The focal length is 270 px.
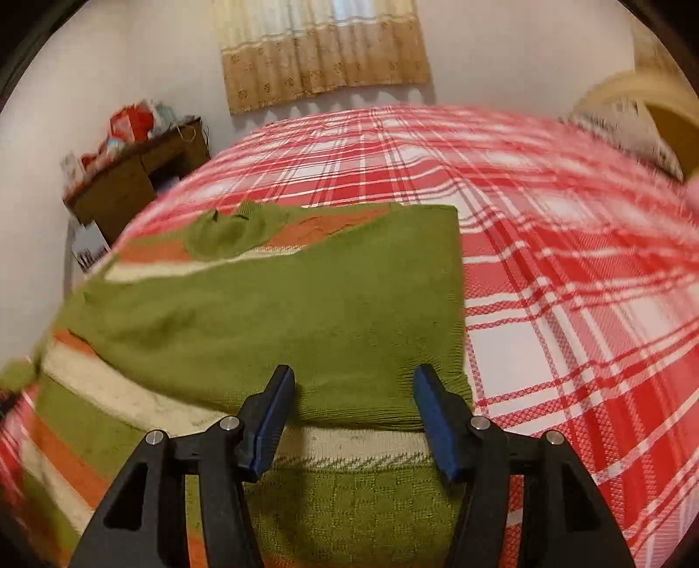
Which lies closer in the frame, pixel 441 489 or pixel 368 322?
pixel 441 489

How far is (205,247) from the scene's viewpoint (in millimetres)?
222

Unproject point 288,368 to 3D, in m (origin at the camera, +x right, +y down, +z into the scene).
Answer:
(-0.026, 0.028, 0.108)

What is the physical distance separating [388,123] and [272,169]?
1.149 feet

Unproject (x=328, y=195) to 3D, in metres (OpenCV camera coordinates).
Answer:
(-0.025, -0.113, 0.272)

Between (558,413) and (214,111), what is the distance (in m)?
2.365

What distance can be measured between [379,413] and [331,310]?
62mm

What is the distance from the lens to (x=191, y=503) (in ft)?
0.257

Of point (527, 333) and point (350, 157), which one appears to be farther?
point (350, 157)

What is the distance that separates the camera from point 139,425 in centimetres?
10.7

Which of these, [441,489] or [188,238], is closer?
[441,489]

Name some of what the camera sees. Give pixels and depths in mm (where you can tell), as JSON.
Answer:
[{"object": "pillow", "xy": [624, 126]}, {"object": "curtain", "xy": [323, 48]}, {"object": "folded sleeve", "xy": [284, 314], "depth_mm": 150}]

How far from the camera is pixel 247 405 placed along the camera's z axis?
83 millimetres

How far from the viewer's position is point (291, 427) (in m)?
0.106

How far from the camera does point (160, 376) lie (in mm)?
124

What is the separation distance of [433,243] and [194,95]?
2348 mm

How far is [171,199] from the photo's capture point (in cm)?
39.4

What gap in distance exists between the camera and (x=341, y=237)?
185 mm
